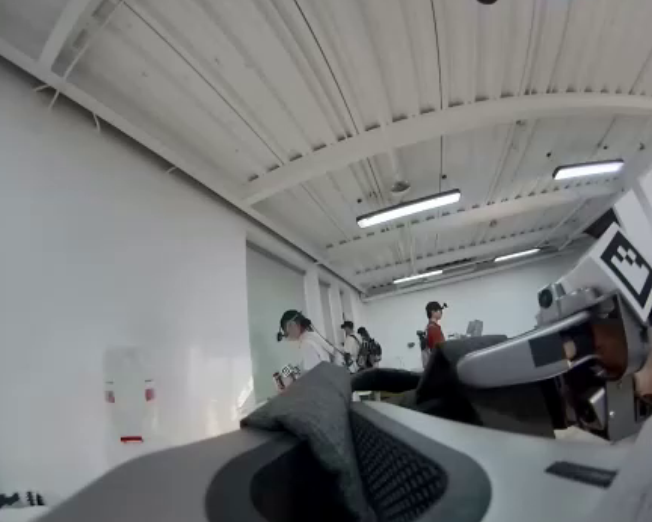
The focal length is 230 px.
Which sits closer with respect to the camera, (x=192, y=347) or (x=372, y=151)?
(x=192, y=347)

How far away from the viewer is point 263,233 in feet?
8.81

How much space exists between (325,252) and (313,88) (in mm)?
2608

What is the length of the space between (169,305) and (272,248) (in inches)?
65.78

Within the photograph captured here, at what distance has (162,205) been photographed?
148.6 cm

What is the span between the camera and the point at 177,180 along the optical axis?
1.67 m

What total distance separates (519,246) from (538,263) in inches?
26.61

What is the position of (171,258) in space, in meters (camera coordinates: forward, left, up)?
(1.456, 1.101, 0.040)

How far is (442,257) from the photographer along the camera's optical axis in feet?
13.81

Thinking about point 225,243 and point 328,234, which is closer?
point 225,243

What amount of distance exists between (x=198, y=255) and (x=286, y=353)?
5.180 feet

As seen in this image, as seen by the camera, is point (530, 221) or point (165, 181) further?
point (530, 221)

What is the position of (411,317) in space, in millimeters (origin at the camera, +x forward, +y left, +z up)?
(4510, -1805, -1171)

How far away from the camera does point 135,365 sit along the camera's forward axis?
816 mm

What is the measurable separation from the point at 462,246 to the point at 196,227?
4448 mm

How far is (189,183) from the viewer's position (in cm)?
179.1

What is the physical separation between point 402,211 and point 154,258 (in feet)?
7.23

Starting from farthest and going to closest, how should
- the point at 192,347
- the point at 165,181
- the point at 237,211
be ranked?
the point at 237,211 > the point at 165,181 > the point at 192,347

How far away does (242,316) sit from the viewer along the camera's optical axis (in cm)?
196.5

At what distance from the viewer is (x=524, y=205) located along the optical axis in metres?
2.63

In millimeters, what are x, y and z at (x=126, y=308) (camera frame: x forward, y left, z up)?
(1054, 1160, -241)

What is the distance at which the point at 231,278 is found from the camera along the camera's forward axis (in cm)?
199.1

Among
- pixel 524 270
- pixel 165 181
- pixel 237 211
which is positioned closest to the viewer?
pixel 165 181
